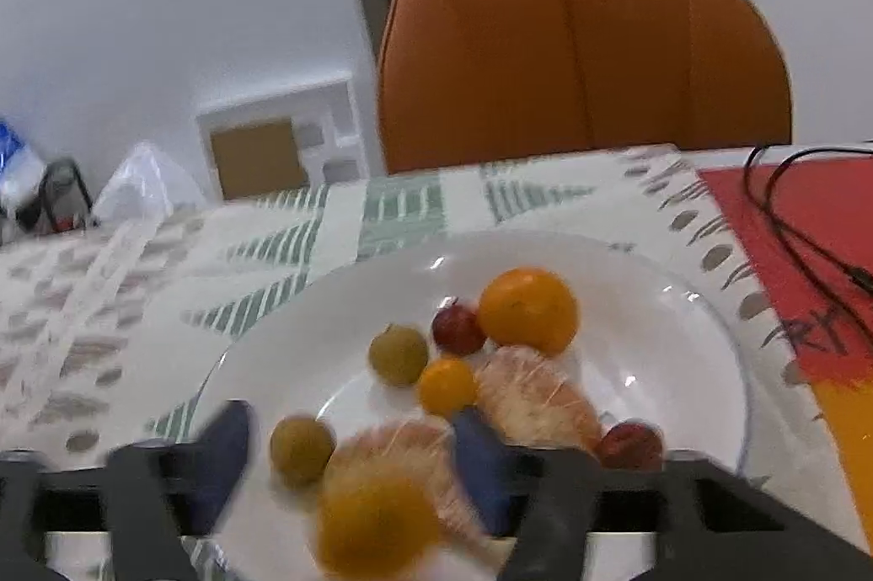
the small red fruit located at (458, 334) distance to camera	0.27 m
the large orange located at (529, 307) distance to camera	0.25 m
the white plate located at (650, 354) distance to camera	0.23 m
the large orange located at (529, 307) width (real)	0.04 m
